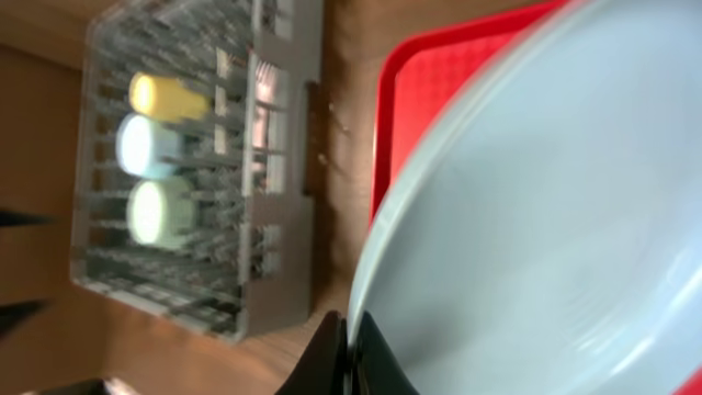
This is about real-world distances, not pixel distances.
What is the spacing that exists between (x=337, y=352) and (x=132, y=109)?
23.97 inches

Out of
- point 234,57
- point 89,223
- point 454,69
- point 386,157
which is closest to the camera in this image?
point 454,69

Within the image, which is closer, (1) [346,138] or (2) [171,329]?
(1) [346,138]

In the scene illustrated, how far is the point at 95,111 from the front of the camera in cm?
56.1

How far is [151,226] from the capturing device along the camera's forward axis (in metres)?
0.49

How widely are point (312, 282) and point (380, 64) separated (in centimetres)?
27.0

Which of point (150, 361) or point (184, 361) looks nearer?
point (184, 361)

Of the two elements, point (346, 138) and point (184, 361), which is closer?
point (346, 138)

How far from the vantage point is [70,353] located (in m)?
0.73

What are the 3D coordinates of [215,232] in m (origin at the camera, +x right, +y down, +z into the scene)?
(-0.195, 0.052, 0.524)

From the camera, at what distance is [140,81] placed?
1.557ft

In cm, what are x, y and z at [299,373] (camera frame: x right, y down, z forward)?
(-0.8, 3.1, 6.1)

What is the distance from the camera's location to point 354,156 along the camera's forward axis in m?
0.41

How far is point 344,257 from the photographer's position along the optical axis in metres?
0.41

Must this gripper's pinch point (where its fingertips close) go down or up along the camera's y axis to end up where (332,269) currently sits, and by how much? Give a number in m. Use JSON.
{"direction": "down", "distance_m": 0.052}

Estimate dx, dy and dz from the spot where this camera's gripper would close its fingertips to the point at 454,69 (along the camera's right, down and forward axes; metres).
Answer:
(0.105, -0.159, 0.254)

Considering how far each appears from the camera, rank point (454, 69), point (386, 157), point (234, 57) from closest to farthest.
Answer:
point (454, 69) → point (386, 157) → point (234, 57)

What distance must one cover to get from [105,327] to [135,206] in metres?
0.43

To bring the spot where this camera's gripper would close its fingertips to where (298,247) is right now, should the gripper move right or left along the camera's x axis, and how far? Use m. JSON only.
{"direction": "left", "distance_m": 0.058}

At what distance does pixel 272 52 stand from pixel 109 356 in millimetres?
738

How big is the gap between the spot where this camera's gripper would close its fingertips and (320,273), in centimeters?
34.5

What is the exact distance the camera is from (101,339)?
2.508ft

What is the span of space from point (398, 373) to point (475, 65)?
1.102ft

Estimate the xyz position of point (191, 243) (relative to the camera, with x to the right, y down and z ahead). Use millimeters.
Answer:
(-240, 71, 544)

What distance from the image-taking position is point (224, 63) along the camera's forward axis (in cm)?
49.8

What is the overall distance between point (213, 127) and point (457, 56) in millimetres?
360

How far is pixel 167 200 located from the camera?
0.49m
